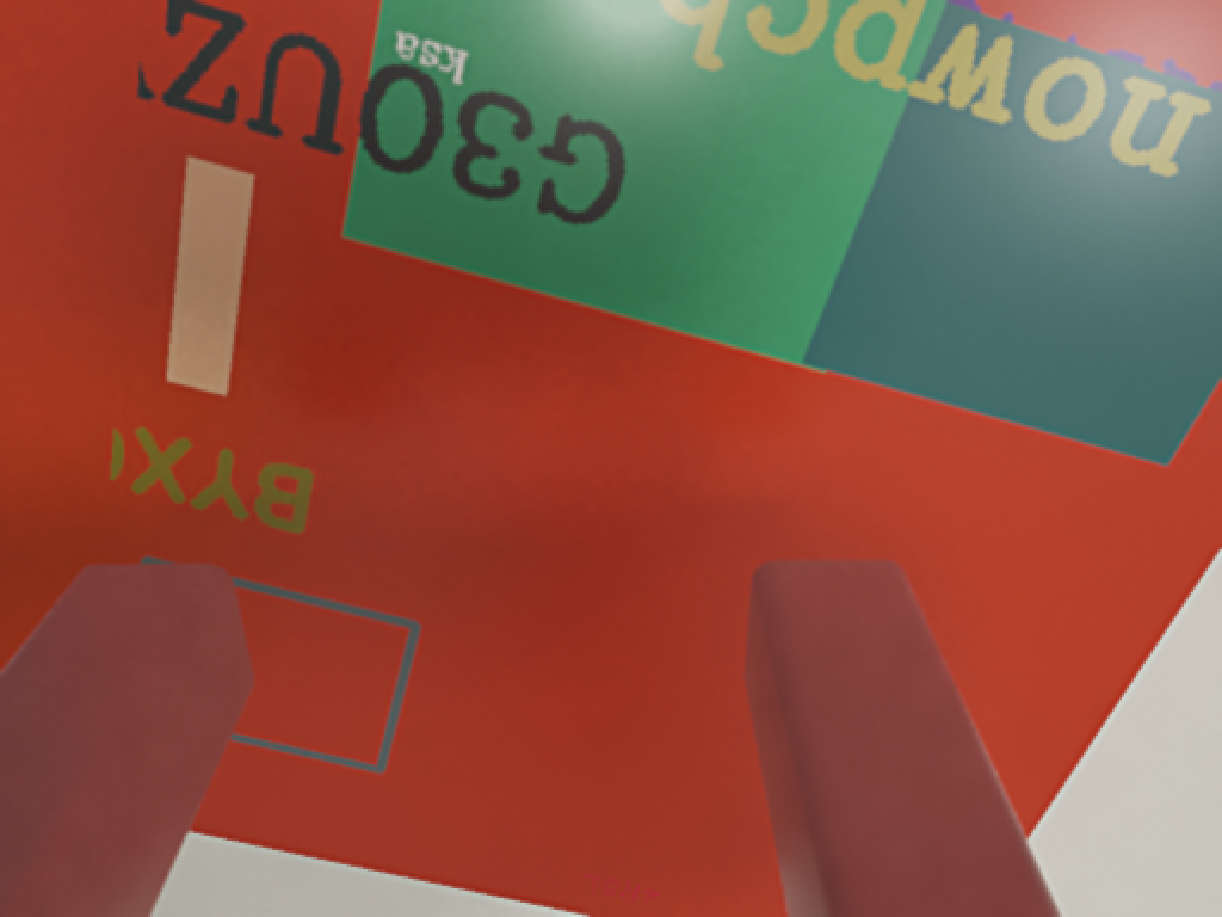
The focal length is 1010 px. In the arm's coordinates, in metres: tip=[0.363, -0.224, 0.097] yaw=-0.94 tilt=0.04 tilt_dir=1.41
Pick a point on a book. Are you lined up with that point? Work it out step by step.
Book: at (607, 388)
Spot straight below the gripper: (525, 478)
Error right in the picture ≈ 0.010 m
Error up in the picture ≈ 0.012 m
Picture right, in the arm's axes = (cos(yaw), sin(yaw)) = (cos(-0.94), sin(-0.94)) = (0.590, -0.808)
Picture up, in the arm's axes = (-sin(yaw), cos(yaw)) = (0.808, 0.590)
Move = error right × picture right + error up × picture up = 0.010 × (0.590, -0.808) + 0.012 × (0.808, 0.590) = (0.016, -0.001) m
Goal = tip + move = (0.363, -0.224) + (0.016, -0.001) = (0.379, -0.225) m
Distance to move = √(0.016² + (-0.001)²) = 0.016 m
Lined up (within 0.02 m)? 0.016 < 0.02, so yes
